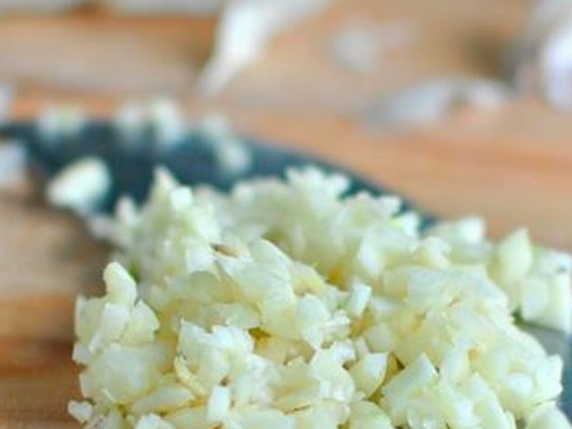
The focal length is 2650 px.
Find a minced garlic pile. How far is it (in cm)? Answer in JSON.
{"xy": [316, 399], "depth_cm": 35.1}
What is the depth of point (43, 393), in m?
0.378
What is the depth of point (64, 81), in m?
0.479
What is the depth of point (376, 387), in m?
0.357
